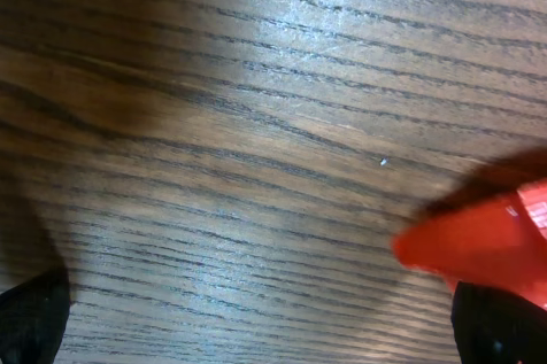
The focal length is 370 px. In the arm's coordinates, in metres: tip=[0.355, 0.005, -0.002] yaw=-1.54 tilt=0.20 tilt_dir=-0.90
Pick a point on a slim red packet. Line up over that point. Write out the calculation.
Slim red packet: pixel (530, 244)
Where the gripper would land: (245, 267)
Gap right in the picture ≈ 0.079 m
Gap up in the picture ≈ 0.008 m
Picture right, in the arm's axes = (cos(yaw), sin(yaw)) = (cos(-1.54), sin(-1.54)) = (0.031, -1.000)
Picture up, in the arm's axes = (-sin(yaw), cos(yaw)) = (1.000, 0.031)
Move = gap right × picture right + gap up × picture up = 0.079 × (0.031, -1.000) + 0.008 × (1.000, 0.031) = (0.010, -0.079) m
New position = tip + move = (0.355, 0.005) + (0.010, -0.079) = (0.365, -0.074) m
Distance to move = √(0.010² + (-0.079)²) = 0.080 m
Lined up before moving (within 0.02 m)? 0.080 ≥ 0.02, so no
